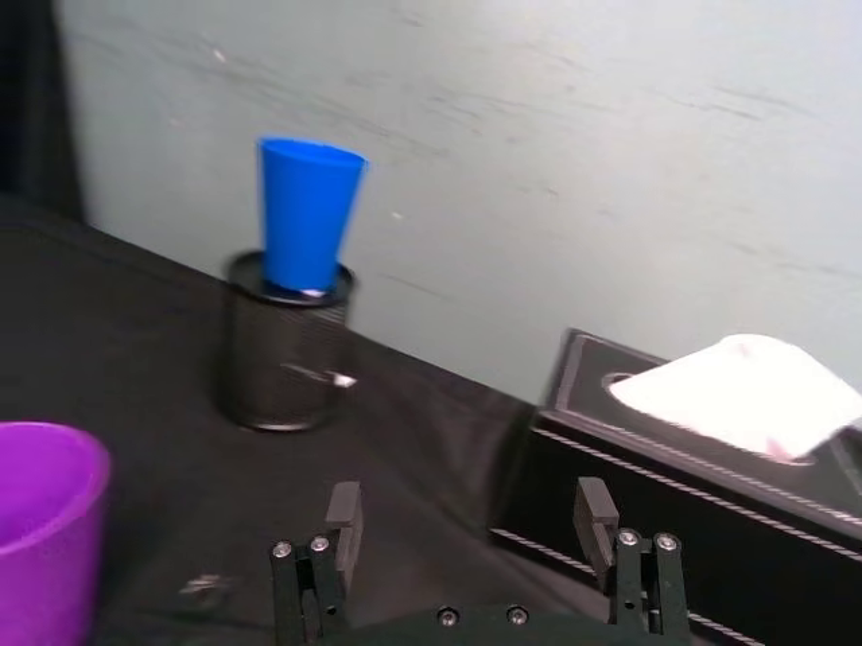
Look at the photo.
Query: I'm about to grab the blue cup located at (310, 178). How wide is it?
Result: The span of the blue cup located at (310, 178) from edge to edge is 4.9 cm.
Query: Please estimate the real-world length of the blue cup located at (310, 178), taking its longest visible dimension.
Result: A ruler laid along the blue cup located at (310, 178) would read about 9.6 cm.
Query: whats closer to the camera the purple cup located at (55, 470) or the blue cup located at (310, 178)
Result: Of the two, the purple cup located at (55, 470) and the blue cup located at (310, 178), the one nearest the camera is the purple cup.
